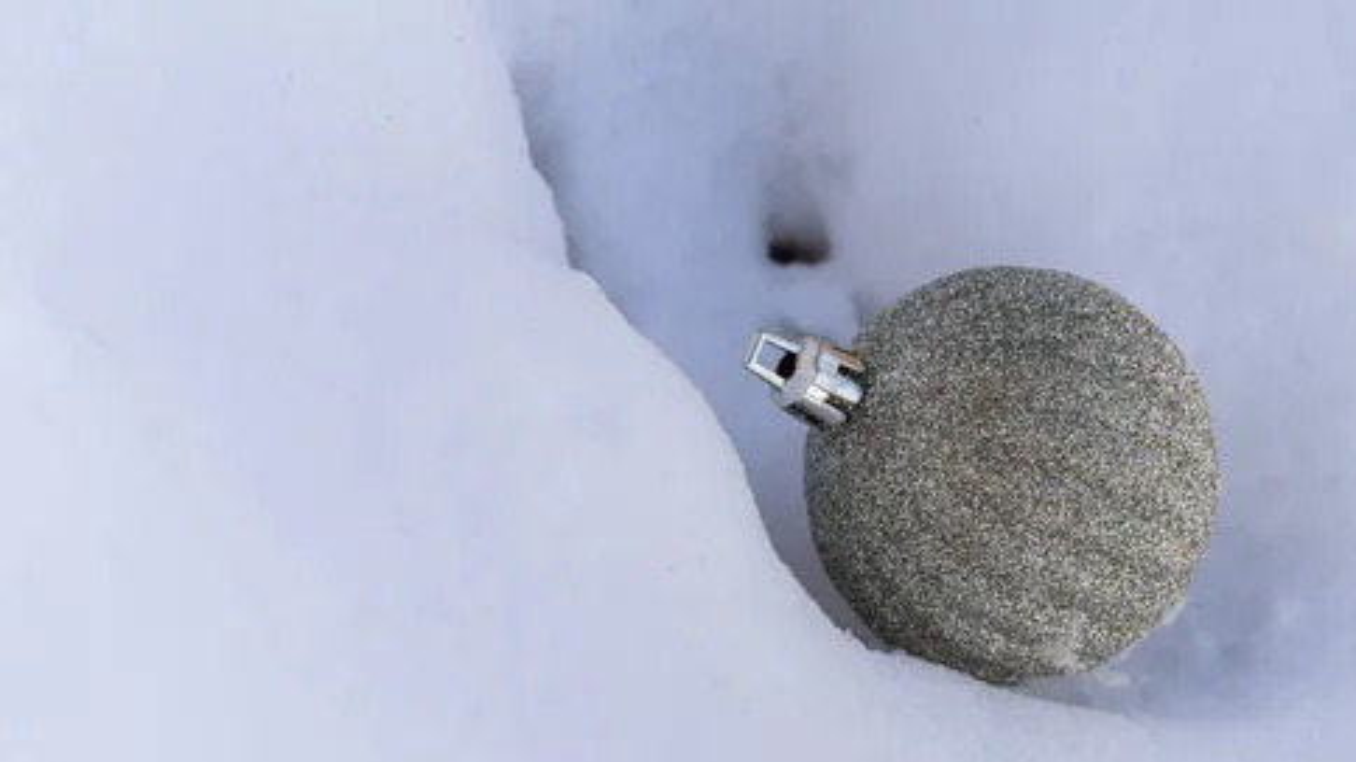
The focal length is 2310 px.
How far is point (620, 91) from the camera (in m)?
0.411
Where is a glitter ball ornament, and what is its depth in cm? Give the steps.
Location: (1001, 472)
Edge pixels: (755, 343), (1192, 567)
Apparent size = √((1192 - 755)² + (567 - 343)²) = 491 px
True size ≈ 7.2 cm
Depth = focal length · true size / apparent size = 2310 · 7.2 / 491 = 33.9 cm
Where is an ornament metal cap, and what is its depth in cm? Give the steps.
Location: (808, 376)
Edge pixels: (752, 345), (855, 404)
Apparent size = √((855 - 752)² + (404 - 345)²) = 119 px
True size ≈ 1.7 cm
Depth = focal length · true size / apparent size = 2310 · 1.7 / 119 = 33.0 cm
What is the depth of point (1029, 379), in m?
0.334
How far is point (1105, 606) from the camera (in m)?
0.347
